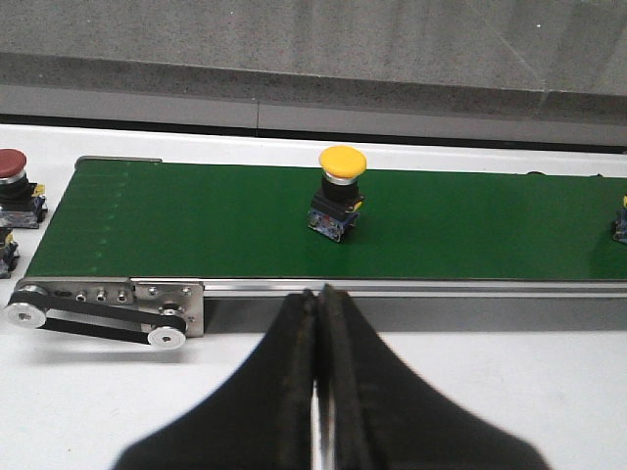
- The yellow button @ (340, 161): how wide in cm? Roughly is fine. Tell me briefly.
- To grasp the yellow button @ (340, 161), the gripper must open about 4 cm.
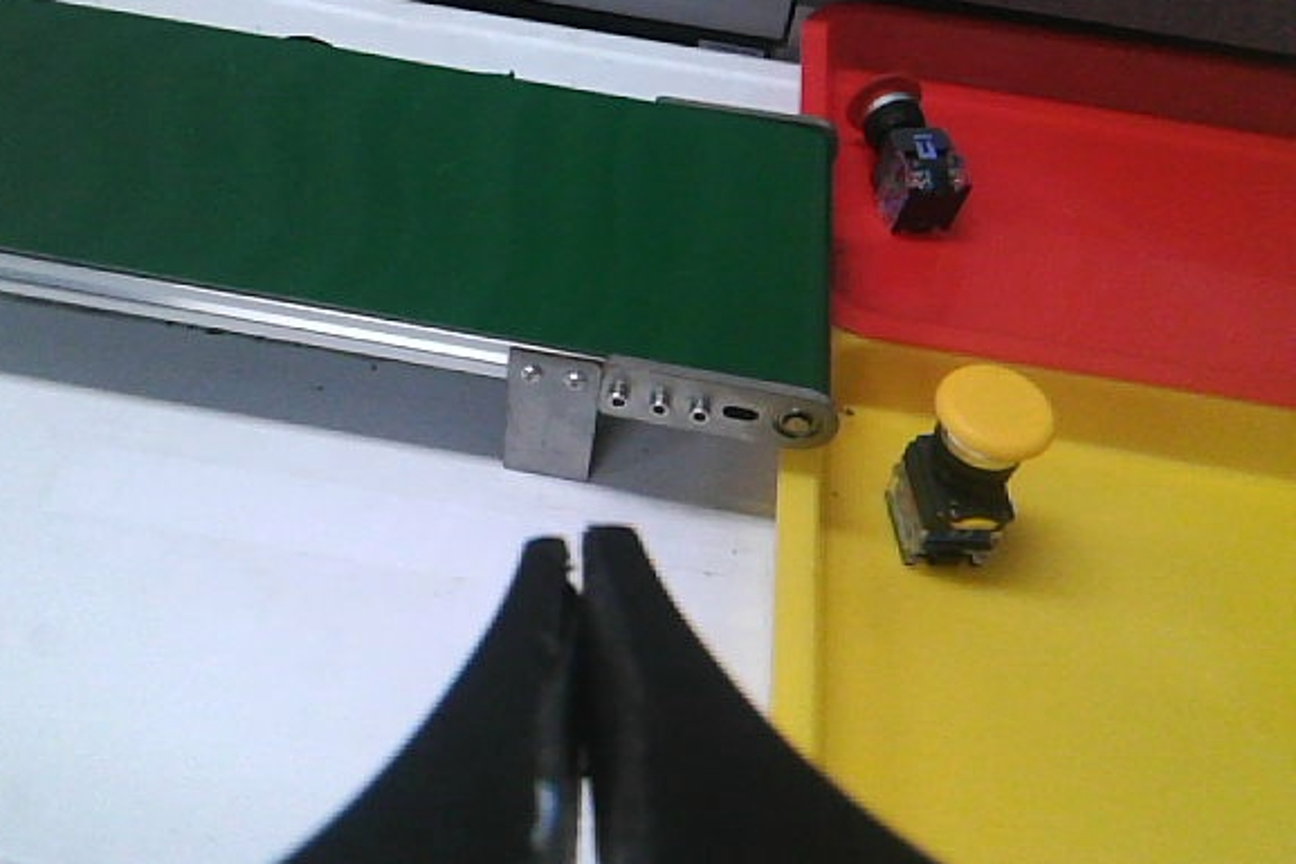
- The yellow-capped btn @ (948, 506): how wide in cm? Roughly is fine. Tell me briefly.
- To grasp the yellow-capped btn @ (948, 506), the gripper must open about 4 cm.
